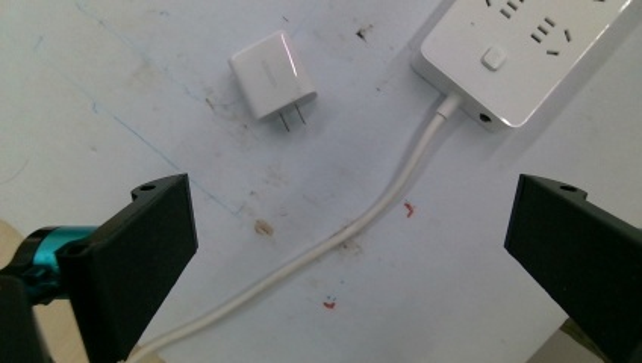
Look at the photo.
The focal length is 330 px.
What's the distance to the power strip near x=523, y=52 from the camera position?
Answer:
I'd estimate 0.211 m.
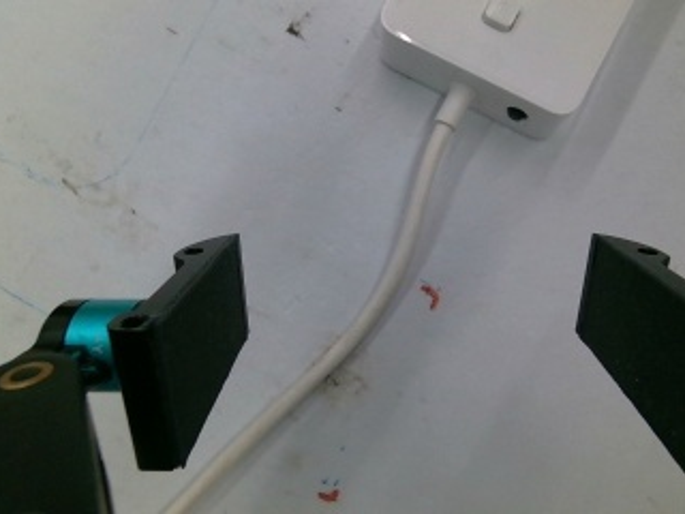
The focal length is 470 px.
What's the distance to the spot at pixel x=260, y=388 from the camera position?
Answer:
I'd estimate 0.207 m.
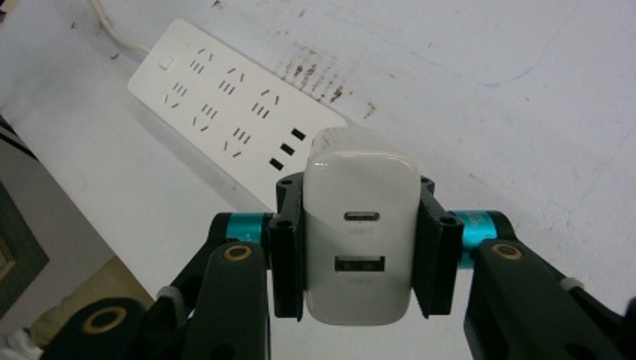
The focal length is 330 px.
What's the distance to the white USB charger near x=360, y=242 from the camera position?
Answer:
I'd estimate 0.086 m.
